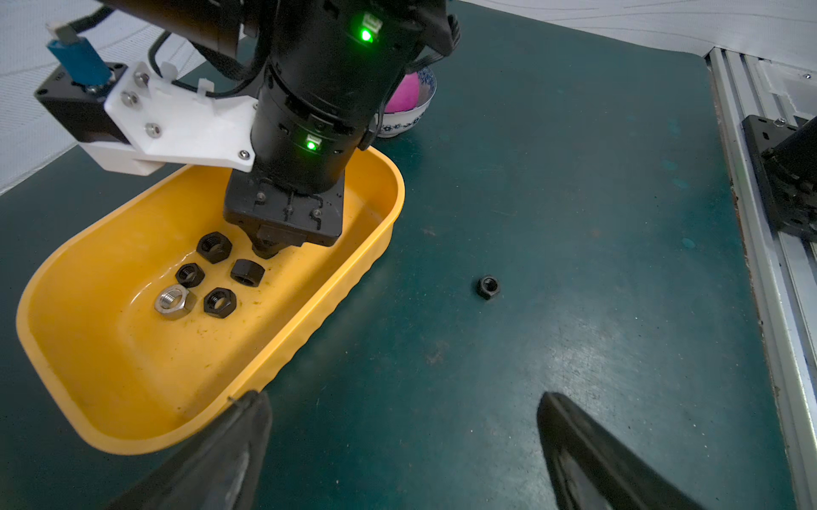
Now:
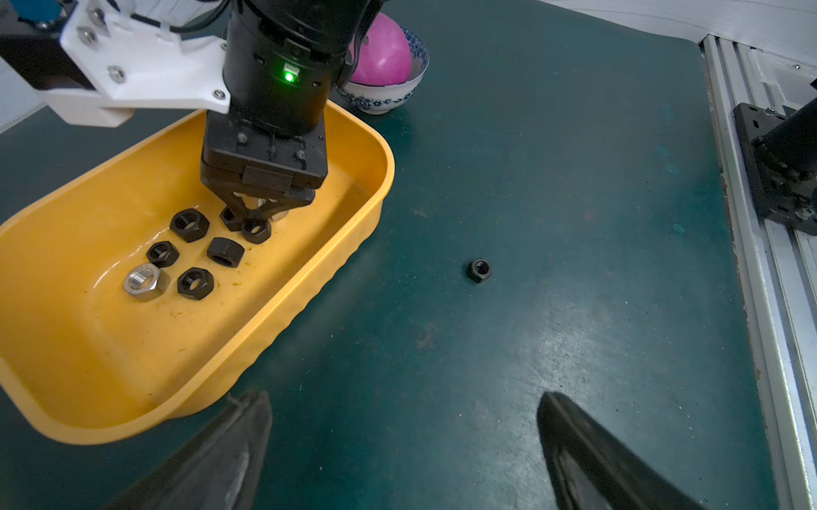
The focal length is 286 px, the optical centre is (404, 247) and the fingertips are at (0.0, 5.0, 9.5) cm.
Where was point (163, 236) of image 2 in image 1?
[190, 258]
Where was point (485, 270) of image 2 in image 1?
[494, 287]
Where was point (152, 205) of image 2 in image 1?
[181, 229]
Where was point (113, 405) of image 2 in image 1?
[147, 418]
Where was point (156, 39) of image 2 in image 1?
[192, 102]
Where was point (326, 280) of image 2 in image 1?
[341, 298]
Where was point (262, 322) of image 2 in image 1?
[283, 341]
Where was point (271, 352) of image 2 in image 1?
[290, 367]
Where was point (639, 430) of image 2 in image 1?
[652, 448]
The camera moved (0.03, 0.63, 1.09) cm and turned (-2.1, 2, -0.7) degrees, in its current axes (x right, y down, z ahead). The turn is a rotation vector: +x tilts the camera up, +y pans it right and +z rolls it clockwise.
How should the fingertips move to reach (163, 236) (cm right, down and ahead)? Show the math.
Match in image 1: (190, 258)
Lens distortion: small
Without the rotation = (190, 258) rotated by (2.1, -2, 0.7) degrees = (174, 245)
Parallax in x = 174 − 163 = 11 px
Pixels from centre = 174 − 404 = -230 px
Depth = (focal length × move right − pixels from centre × move ahead) ÷ parallax = (286 × 0.03 − (-230) × 1.09) ÷ 11 = (8.58 − (-250.7)) ÷ 11 = 259.28 ÷ 11 = 23.6 cm
Right of the camera = (x − centre x) × depth ÷ focal length = (163 − 404) × 23.6 ÷ 286 = -19.9 cm
Down from the camera = (y − centre y) × depth ÷ focal length = (236 − 247) × 23.6 ÷ 286 = -0.9 cm
Offset = (right, down, depth) − fingertips = (-19.9, -0.9, 23.6) − (0.0, 5.0, 9.5) = (-19.9, -5.9, 14.1) cm
Between the fingers? no
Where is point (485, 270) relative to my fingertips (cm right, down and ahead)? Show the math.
Match in image 1: (494, 287)
Lens distortion: small
Without the rotation = (494, 287) rotated by (2.1, -2, 0.7) degrees = (482, 277)
Parallax in y = 277 − 270 = 7 px, too small to triangulate
Depth ≈ 24.8 cm
Right of the camera = (x − centre x) × depth ÷ focal length = (485 − 404) × 24.8 ÷ 286 = 7.0 cm
Down from the camera = (y − centre y) × depth ÷ focal length = (270 − 247) × 24.8 ÷ 286 = 2.0 cm
Offset = (right, down, depth) − fingertips = (7.0, 2.0, 24.8) − (0.0, 5.0, 9.5) = (7.0, -3.0, 15.3) cm
Between the fingers? no
